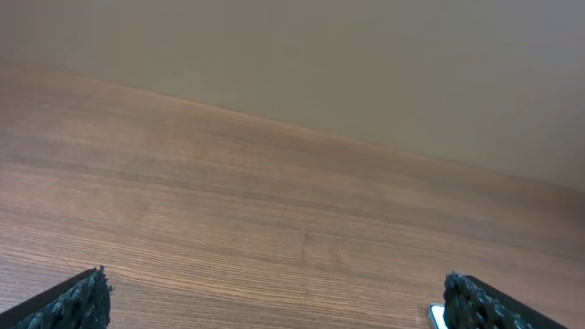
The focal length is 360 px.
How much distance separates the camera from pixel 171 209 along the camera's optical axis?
362mm

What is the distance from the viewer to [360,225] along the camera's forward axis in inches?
16.84

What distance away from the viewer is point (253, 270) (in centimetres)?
32.3

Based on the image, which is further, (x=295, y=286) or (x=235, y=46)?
(x=235, y=46)

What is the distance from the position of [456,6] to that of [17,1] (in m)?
0.64

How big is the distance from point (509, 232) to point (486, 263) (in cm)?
10.9

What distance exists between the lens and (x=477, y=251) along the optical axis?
44.4 centimetres

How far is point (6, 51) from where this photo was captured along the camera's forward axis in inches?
21.11

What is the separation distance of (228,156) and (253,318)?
0.24 m

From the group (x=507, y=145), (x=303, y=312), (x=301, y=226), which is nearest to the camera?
(x=303, y=312)

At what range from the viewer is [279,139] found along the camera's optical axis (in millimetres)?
562

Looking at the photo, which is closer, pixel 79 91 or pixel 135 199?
pixel 135 199

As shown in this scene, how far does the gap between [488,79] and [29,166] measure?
0.66 meters

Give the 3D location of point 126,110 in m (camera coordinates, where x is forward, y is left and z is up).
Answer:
(0.511, 0.238, 0.077)

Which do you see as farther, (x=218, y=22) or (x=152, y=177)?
(x=218, y=22)

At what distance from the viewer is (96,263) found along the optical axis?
11.19 inches

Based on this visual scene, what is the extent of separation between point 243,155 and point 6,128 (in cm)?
27.6

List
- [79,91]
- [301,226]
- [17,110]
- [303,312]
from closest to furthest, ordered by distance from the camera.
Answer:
[303,312] → [301,226] → [17,110] → [79,91]

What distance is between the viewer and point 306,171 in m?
0.50

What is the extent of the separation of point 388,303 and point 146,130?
14.29 inches

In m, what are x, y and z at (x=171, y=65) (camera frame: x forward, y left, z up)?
(0.559, 0.189, 0.156)

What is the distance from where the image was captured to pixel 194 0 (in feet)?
1.68

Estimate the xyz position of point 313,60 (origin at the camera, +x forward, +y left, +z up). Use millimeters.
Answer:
(568, -32, 164)
